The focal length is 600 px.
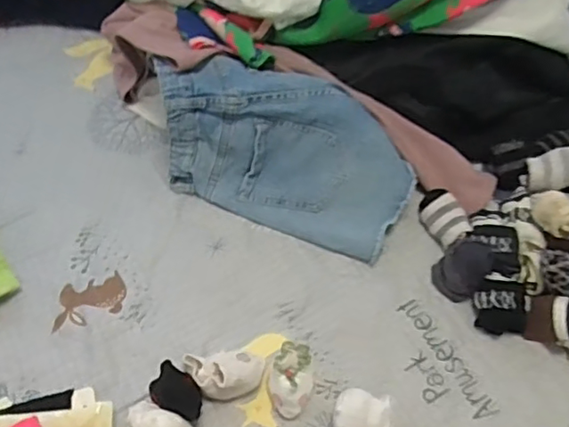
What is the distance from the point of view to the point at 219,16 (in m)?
0.870

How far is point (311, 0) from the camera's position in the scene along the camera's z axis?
824 millimetres

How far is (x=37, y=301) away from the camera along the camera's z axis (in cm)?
78.2

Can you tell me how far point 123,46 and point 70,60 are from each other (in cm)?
17.1

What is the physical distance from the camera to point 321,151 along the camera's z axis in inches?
33.21

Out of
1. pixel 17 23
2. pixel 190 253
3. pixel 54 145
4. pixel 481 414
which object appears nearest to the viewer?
pixel 481 414

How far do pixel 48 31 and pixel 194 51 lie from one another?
0.373 metres

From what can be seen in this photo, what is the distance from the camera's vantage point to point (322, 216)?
0.857 metres

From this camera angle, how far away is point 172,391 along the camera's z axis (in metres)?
0.699

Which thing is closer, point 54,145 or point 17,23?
point 54,145

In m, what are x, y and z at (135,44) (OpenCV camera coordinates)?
(-0.211, -0.240, 0.843)

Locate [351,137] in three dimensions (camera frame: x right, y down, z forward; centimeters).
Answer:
(9.3, -10.6, 83.6)

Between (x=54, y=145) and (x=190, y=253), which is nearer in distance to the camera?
(x=190, y=253)

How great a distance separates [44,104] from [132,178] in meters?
0.206

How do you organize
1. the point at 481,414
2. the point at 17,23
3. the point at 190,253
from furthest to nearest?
the point at 17,23, the point at 190,253, the point at 481,414

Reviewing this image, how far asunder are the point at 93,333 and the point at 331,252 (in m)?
0.339

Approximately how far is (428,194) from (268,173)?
23.7cm

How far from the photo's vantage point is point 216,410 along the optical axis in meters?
0.721

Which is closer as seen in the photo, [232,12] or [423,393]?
[423,393]

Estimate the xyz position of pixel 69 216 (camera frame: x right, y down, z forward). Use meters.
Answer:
(-0.310, 0.004, 0.856)

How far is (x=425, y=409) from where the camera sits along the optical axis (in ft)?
2.462

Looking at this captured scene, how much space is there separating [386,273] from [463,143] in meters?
0.254

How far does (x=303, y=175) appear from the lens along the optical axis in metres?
0.853
